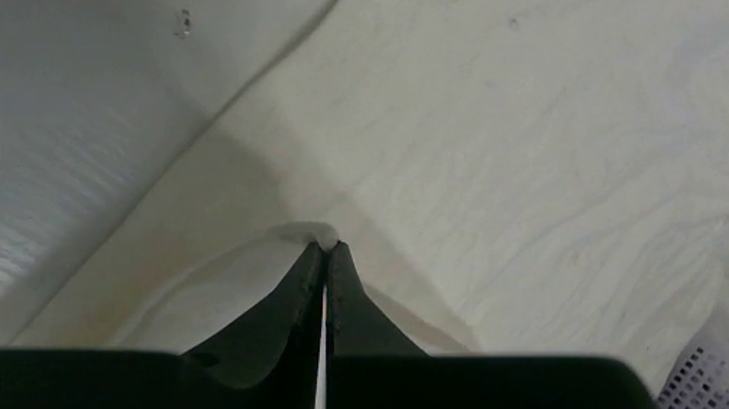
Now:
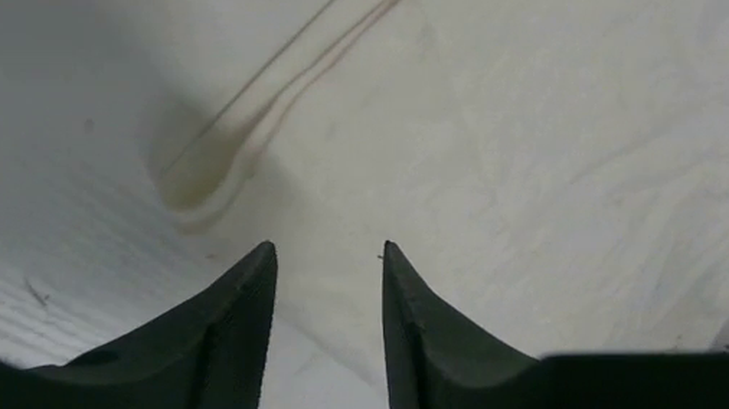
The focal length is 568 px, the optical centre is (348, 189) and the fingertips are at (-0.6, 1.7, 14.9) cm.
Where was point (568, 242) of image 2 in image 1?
[514, 307]
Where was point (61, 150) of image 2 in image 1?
out of view
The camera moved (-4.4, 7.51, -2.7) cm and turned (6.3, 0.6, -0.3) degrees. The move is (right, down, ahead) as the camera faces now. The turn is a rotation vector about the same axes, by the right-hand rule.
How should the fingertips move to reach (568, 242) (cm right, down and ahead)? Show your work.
Match in image 1: (514, 307)
Lens distortion: small
Without the rotation = (514, 307) rotated by (-6.3, -0.6, 0.3) degrees = (512, 374)
Parallax in y = 374 − 242 = 132 px
Pixels from centre = 374 − 189 = 185 px
Depth = (focal length × move down − pixels from centre × move ahead) / parallax = (568 × 7.51 − 185 × (-2.7)) / 132 = (4265.68 − (-499.5)) / 132 = 4765.18 / 132 = 36.1 cm
Right of the camera = (x − centre x) × depth / focal length = (568 − 348) × 36.1 / 568 = 14.0 cm
Down from the camera = (y − centre y) × depth / focal length = (242 − 189) × 36.1 / 568 = 3.4 cm
Offset = (right, down, depth) − fingertips = (14.0, 3.4, 36.1) − (-0.6, 1.7, 14.9) = (14.6, 1.7, 21.2) cm
Between the fingers? no
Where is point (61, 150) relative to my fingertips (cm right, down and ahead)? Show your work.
Match in image 1: out of view, so can't triangulate
Estimated depth ≈ 16.5 cm
Right of the camera = (x − centre x) × depth / focal length = (61 − 348) × 16.5 / 568 = -8.3 cm
Down from the camera = (y − centre y) × depth / focal length = (150 − 189) × 16.5 / 568 = -1.1 cm
Offset = (right, down, depth) − fingertips = (-8.3, -1.1, 16.5) − (-0.6, 1.7, 14.9) = (-7.7, -2.8, 1.6) cm
Between the fingers? no
